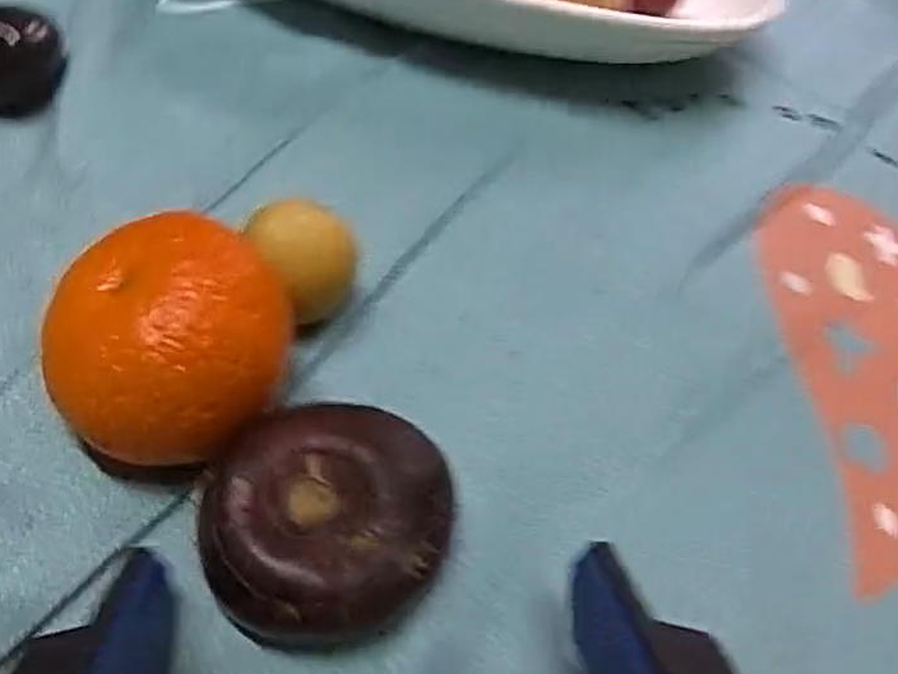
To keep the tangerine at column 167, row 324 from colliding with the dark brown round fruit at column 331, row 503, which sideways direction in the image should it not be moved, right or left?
Right.
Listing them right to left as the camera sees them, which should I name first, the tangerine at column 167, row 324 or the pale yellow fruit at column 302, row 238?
The pale yellow fruit.
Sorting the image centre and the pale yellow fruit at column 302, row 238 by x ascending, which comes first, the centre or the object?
The object.
